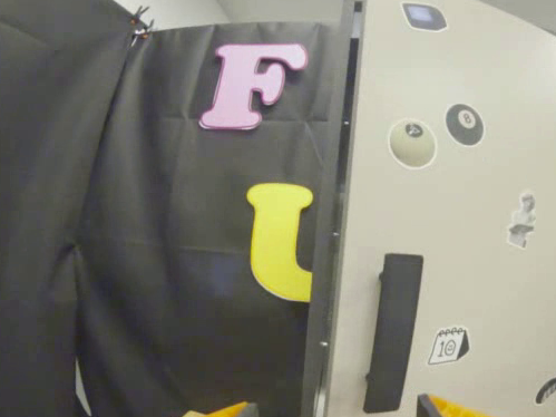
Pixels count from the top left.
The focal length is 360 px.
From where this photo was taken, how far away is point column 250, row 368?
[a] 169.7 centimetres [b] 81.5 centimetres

b

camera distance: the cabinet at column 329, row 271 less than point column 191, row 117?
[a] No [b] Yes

b

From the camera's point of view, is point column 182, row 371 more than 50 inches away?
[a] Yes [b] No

b

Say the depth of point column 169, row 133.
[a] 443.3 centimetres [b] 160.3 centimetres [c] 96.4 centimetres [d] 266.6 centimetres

c

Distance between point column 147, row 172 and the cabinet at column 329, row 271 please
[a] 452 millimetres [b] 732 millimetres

b

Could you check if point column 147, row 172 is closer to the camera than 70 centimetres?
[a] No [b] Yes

a

